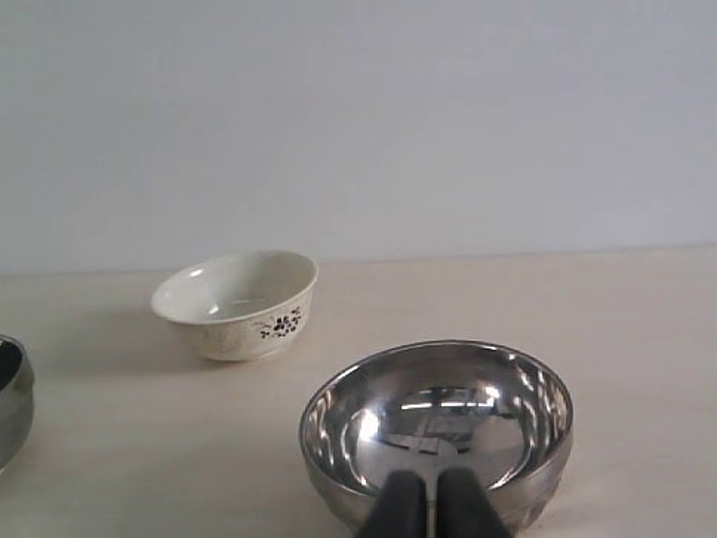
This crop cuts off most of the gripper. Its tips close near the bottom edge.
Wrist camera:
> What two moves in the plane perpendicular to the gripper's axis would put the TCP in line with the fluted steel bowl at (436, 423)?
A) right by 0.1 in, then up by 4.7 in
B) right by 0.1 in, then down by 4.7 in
B
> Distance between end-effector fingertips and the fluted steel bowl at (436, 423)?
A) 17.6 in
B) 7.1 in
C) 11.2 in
C
